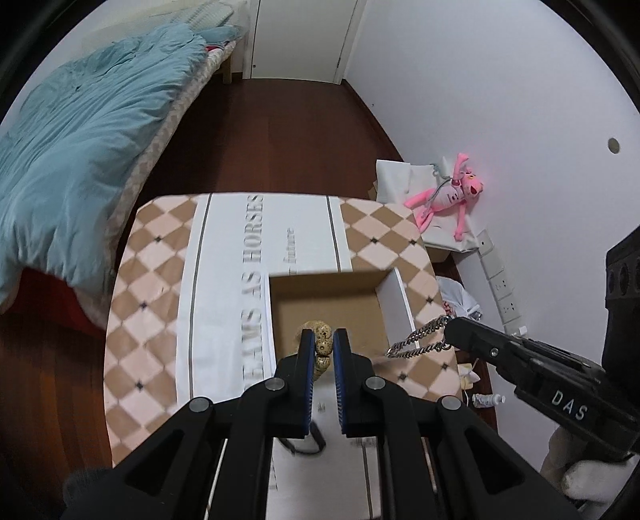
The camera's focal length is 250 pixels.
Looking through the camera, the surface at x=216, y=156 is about 109.4cm away.
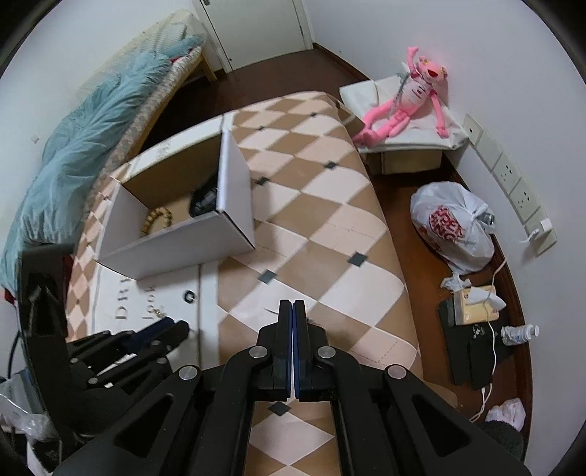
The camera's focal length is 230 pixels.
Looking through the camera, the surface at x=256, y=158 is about 28.6cm away.
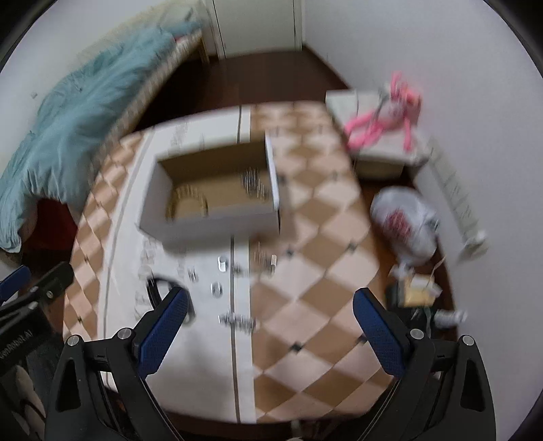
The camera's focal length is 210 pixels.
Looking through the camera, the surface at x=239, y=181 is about 32.6cm away.
